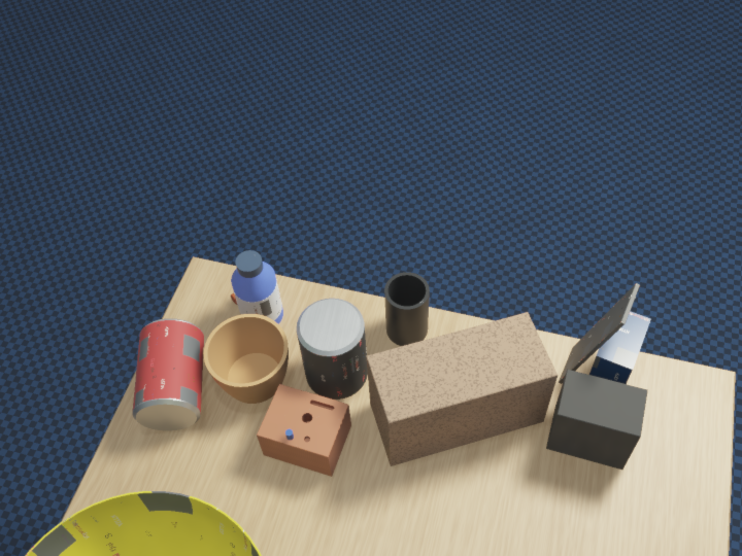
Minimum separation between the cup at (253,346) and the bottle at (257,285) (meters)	0.016
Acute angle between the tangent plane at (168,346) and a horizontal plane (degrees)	10
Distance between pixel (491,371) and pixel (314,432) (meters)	0.199
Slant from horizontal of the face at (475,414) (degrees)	90
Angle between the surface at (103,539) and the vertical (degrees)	22
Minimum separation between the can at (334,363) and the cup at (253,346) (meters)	0.013
